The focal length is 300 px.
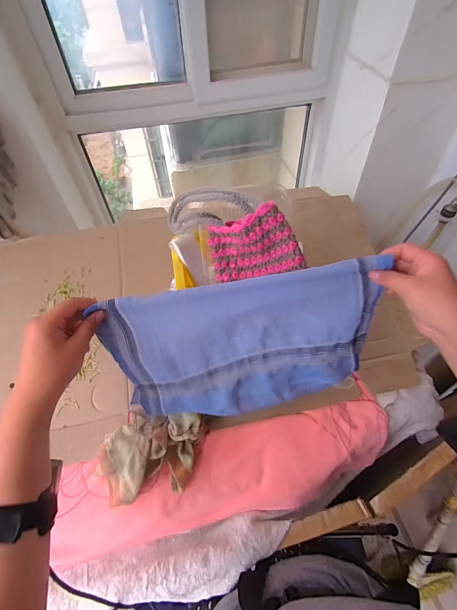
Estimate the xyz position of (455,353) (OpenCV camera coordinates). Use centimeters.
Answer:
(23.0, 4.9, 30.6)

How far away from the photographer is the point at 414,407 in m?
0.52

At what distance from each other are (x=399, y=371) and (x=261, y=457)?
28.5 centimetres

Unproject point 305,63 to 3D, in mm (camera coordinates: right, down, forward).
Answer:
(254, -792, 991)

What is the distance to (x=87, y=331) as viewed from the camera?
32.8 centimetres

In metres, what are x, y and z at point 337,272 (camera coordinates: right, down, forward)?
(0.128, -0.038, 0.354)

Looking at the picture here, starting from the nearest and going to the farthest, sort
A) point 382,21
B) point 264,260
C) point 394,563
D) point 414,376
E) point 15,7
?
point 264,260 < point 414,376 < point 382,21 < point 15,7 < point 394,563

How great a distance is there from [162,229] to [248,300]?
0.36m

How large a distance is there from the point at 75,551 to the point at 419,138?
1048 millimetres

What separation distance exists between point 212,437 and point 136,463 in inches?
4.64

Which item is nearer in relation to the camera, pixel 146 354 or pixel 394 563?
pixel 146 354

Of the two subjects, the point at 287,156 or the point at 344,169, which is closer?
the point at 344,169

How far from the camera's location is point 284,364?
378mm

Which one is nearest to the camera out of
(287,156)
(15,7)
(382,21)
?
(382,21)

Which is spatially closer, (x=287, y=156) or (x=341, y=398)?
(x=341, y=398)

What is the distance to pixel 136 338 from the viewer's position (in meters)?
0.36

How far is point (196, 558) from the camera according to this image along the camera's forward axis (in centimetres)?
43.2

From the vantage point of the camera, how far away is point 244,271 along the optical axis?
488 millimetres

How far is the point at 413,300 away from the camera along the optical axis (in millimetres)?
320

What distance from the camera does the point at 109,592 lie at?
1.364ft

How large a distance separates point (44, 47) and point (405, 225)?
1.10m

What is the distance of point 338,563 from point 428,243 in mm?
716

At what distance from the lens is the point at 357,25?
0.67m
